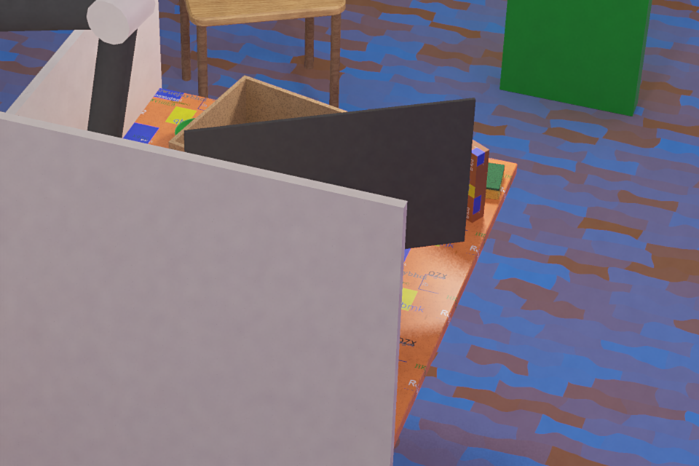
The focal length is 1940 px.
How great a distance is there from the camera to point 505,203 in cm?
544.9

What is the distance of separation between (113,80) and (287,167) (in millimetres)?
370

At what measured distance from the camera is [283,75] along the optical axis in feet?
19.451

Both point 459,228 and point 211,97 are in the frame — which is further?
point 211,97

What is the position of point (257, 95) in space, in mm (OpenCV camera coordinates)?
(-205, -306, 4310)

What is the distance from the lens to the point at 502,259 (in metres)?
5.252

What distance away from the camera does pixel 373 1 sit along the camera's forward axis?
6277mm

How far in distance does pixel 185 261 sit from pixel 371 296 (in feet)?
1.157

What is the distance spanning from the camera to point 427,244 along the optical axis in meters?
3.939

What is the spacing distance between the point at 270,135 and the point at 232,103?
24.47 inches

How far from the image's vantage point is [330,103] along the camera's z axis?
5.588 meters

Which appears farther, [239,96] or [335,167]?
[239,96]

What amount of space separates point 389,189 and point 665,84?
2.322 meters

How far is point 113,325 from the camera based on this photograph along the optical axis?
3645 millimetres

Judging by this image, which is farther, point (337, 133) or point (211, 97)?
point (211, 97)

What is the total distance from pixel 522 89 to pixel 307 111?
1.731 meters

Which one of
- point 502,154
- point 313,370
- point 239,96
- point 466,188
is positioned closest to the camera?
point 313,370

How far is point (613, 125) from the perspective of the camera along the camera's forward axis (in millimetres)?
5762

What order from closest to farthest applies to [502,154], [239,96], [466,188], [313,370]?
[313,370]
[466,188]
[239,96]
[502,154]

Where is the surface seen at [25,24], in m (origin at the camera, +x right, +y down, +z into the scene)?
(-0.616, -0.397, 3.682)

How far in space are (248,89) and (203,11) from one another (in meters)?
1.085

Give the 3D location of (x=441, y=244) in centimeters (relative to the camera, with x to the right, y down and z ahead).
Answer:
(18.8, 2.3, 394.7)

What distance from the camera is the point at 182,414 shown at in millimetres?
3730
